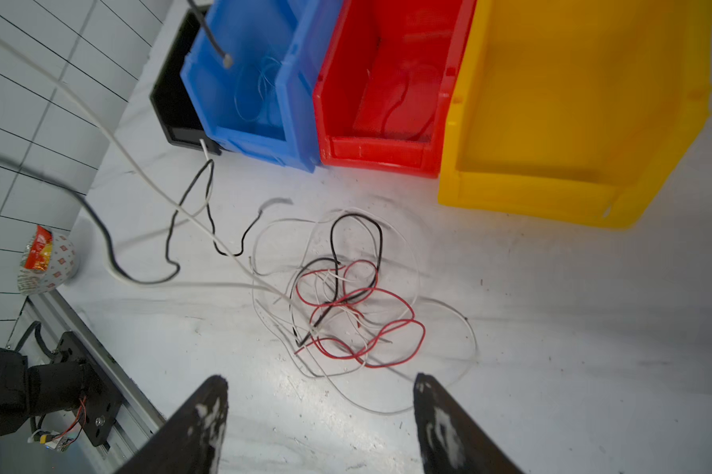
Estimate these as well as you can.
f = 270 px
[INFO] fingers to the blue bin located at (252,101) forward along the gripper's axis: 34.5 cm
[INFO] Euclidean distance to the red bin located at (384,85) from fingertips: 31.5 cm
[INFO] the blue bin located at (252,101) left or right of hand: left
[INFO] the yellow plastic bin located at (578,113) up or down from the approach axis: up
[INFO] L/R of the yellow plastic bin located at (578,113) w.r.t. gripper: right
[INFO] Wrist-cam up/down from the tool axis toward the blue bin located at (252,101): up
